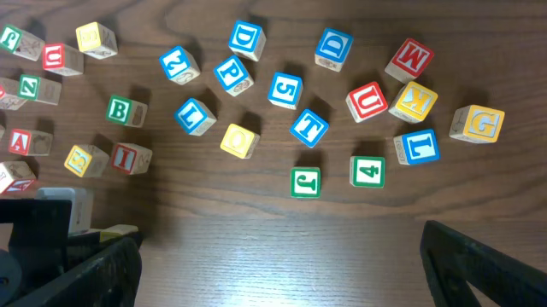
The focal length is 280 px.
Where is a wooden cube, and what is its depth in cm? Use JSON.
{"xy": [86, 162], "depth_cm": 32.8}
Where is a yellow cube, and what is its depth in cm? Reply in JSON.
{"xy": [240, 140], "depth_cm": 29.7}
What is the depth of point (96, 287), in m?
0.074
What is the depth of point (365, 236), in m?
0.304
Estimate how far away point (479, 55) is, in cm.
28.9
